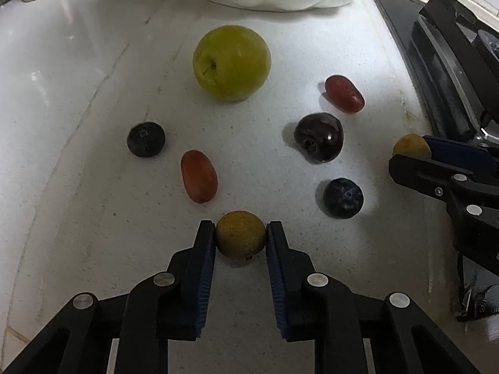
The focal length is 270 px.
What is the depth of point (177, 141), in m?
0.160
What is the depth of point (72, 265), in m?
0.117
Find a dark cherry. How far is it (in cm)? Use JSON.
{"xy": [319, 138], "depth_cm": 14.3}
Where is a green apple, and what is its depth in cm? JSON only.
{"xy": [231, 62], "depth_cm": 14.6}
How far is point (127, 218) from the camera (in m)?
0.133
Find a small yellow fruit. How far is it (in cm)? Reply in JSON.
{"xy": [240, 233], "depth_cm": 10.8}
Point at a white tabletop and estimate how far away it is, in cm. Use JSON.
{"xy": [22, 124], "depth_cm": 16.2}
